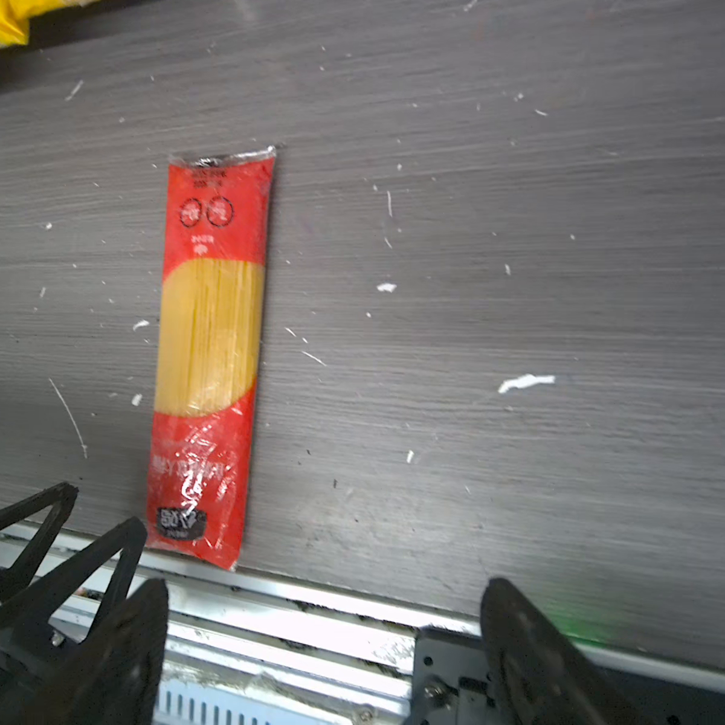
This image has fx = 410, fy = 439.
Estimate the red pack's real width, not how big it looks in the image. I need it in centimetres. A rough figure will do. I'd estimate 8 centimetres.
If I'm looking through this camera, how far away is the red pack? I need it in centimetres. A rough figure will do. Approximately 31 centimetres.
